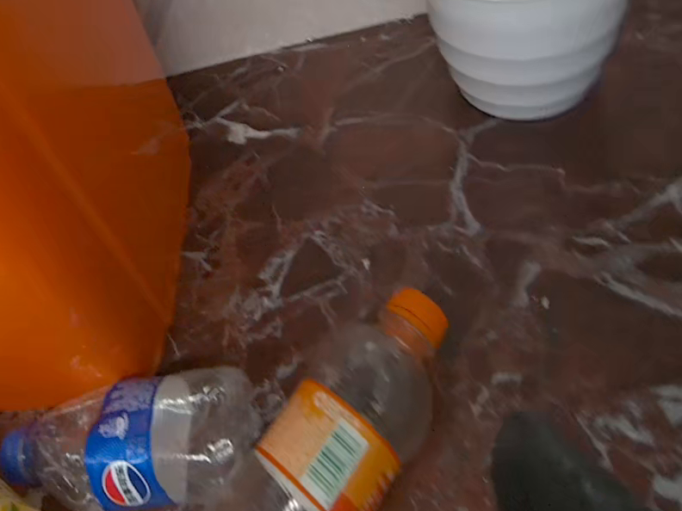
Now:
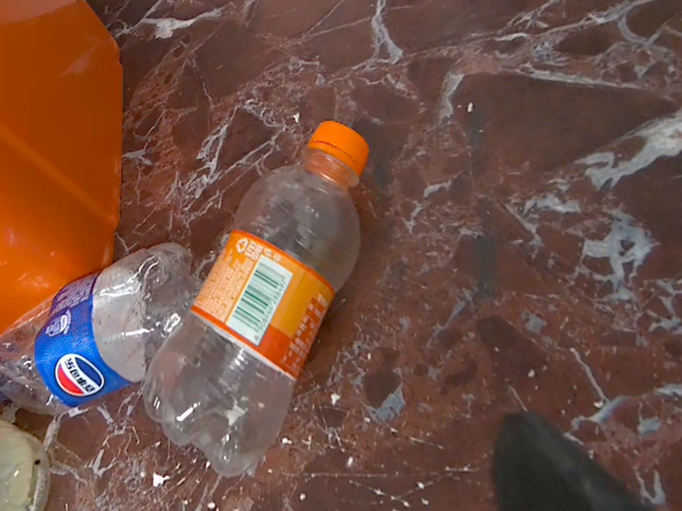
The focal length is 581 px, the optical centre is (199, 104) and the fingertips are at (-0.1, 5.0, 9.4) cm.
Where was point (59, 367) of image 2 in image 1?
[108, 472]
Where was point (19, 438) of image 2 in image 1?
out of view
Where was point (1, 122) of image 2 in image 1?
[99, 213]
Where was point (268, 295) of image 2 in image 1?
[343, 461]
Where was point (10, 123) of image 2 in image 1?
[106, 214]
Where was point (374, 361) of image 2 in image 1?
out of view
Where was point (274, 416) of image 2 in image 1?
out of view
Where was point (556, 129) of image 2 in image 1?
[633, 350]
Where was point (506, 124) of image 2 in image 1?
[582, 330]
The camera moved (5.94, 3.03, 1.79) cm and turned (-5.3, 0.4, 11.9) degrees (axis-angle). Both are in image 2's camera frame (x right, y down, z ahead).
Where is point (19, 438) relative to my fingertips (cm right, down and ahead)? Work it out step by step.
Same point in image 1: out of view, so can't triangulate
Depth by eye ≈ 30.8 cm
Right of the camera ≈ -9.5 cm
Down from the camera ≈ 16.5 cm
Offset = (right, down, depth) - fingertips = (-9.5, 16.5, 30.8) - (-0.1, 5.0, 9.4) = (-9.4, 11.5, 21.4) cm
Is that point where the fingertips would close? no
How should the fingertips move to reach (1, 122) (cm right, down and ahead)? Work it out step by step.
Same point in image 1: (99, 213)
Lens distortion: small
Without the rotation = (99, 213) rotated by (5.3, -0.4, -11.9) degrees = (115, 177)
Parallax in x = 115 - 1 = 114 px
Pixels from centre = 115 - 199 = -84 px
Depth = (focal length × move right - pixels from centre × move ahead) / parallax = (581 × 5.94 - (-84) × 1.79) / 114 = (3451.14 - (-150.36)) / 114 = 3601.5 / 114 = 31.6 cm
Right of the camera = (x - centre x) × depth / focal length = (1 - 199) × 31.6 / 581 = -10.8 cm
Down from the camera = (y - centre y) × depth / focal length = (122 - 104) × 31.6 / 581 = 1.0 cm
Offset = (right, down, depth) - fingertips = (-10.8, 1.0, 31.6) - (-0.1, 5.0, 9.4) = (-10.7, -4.0, 22.2) cm
Is that point where the fingertips would close? no
